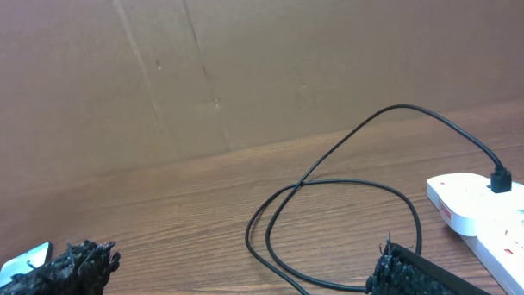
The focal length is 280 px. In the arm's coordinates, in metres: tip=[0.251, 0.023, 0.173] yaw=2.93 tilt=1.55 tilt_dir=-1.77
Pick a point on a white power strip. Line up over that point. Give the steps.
White power strip: at (483, 214)
Spot straight below the gripper: below the picture
Error right in the picture ≈ 0.188 m
Error up in the picture ≈ 0.139 m
Picture right, in the arm's axes = (cos(yaw), sin(yaw)) = (cos(2.93), sin(2.93)) = (-0.978, 0.210)
Picture up, in the arm's axes = (-sin(yaw), cos(yaw)) = (-0.210, -0.978)
Move = error right * picture right + error up * picture up = 0.188 * (-0.978, 0.210) + 0.139 * (-0.210, -0.978) = (-0.213, -0.096) m
Goal = tip + move = (0.251, 0.023) + (-0.213, -0.096) = (0.038, -0.073) m
Length of the move = sqrt((-0.213)^2 + (-0.096)^2) = 0.234 m
Lined up before the move (within 0.02 m)? 0.234 >= 0.02, so no
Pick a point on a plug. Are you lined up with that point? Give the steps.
Plug: at (502, 178)
Spot straight below the gripper: below the picture
Error right in the picture ≈ 0.212 m
Error up in the picture ≈ 0.152 m
Picture right, in the arm's axes = (cos(yaw), sin(yaw)) = (cos(2.93), sin(2.93)) = (-0.978, 0.210)
Picture up, in the arm's axes = (-sin(yaw), cos(yaw)) = (-0.210, -0.978)
Move = error right * picture right + error up * picture up = 0.212 * (-0.978, 0.210) + 0.152 * (-0.210, -0.978) = (-0.239, -0.104) m
Goal = tip + move = (0.251, 0.023) + (-0.239, -0.104) = (0.012, -0.081) m
Length of the move = sqrt((-0.239)^2 + (-0.104)^2) = 0.261 m
Lined up (within 0.02 m)? 0.261 >= 0.02, so no
